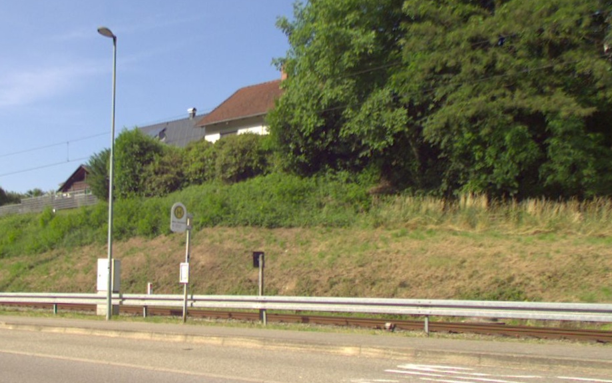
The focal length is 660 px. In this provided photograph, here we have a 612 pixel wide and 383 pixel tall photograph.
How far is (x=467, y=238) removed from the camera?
2566 centimetres

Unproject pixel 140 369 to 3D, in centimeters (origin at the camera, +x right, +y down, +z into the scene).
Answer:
(-254, 267, 990)

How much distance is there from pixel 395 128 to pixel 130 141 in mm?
19719

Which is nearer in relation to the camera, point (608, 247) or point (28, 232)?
point (608, 247)

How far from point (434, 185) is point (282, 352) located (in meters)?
22.0

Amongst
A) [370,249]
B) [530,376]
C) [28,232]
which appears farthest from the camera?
[28,232]

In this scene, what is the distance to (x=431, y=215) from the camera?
91.4ft

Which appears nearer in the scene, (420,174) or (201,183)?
(420,174)

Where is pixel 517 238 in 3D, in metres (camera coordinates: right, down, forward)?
(7.23, 1.67, 25.31)

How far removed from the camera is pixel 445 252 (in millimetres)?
24922

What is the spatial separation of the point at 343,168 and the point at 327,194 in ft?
9.89

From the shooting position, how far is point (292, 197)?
33.4 metres

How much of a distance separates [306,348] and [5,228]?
44.2 metres

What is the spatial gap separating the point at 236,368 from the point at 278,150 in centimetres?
2611

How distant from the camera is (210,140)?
161ft

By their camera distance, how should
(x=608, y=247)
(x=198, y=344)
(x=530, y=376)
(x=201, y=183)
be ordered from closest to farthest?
1. (x=530, y=376)
2. (x=198, y=344)
3. (x=608, y=247)
4. (x=201, y=183)

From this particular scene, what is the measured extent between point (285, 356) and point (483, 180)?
1957cm

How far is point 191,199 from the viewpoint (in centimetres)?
3793

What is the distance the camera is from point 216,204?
33629 mm

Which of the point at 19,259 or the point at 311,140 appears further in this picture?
the point at 19,259

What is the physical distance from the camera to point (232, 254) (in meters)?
30.0

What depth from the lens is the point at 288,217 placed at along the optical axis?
105 ft

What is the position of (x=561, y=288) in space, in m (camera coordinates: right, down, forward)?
(7.38, 2.87, 21.42)
